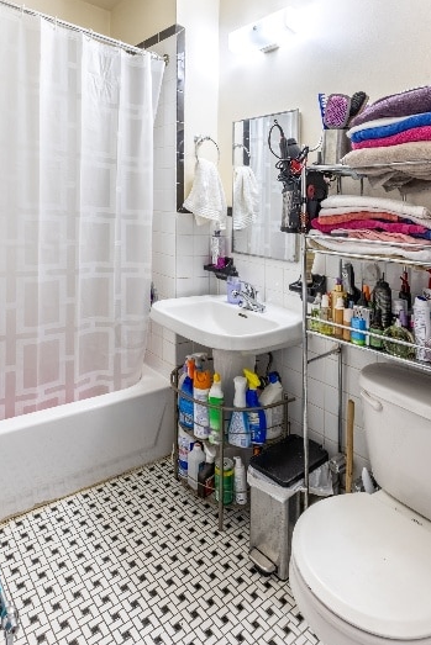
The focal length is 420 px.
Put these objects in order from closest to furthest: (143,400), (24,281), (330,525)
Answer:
1. (330,525)
2. (24,281)
3. (143,400)

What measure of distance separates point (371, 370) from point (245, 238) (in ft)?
3.03

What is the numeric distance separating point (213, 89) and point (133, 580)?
7.26 feet

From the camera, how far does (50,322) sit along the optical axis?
73.3 inches

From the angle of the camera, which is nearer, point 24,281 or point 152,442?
point 24,281

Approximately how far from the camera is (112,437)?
2.09 meters

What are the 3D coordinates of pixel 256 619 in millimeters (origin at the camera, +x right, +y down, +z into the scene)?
(126, 950, 1507)

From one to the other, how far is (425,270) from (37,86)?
1.67m

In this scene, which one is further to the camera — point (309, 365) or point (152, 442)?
point (152, 442)

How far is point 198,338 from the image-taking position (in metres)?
1.61

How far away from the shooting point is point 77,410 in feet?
6.42

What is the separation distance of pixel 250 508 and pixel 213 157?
1.67 meters

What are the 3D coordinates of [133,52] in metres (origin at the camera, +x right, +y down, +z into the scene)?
(-0.40, -1.35, 1.90)

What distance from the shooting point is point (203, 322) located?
6.39ft

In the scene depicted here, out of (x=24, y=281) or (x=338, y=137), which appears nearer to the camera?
(x=338, y=137)

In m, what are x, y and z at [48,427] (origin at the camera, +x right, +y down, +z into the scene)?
(-0.73, 0.45, 1.86)

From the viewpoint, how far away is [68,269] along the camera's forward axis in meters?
1.87

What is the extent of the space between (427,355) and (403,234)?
14.1 inches

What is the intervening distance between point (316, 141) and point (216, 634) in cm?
180

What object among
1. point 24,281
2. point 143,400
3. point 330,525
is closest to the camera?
point 330,525

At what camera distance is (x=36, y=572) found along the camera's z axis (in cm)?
161

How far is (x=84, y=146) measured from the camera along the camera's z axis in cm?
179

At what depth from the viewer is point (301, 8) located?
1648 mm
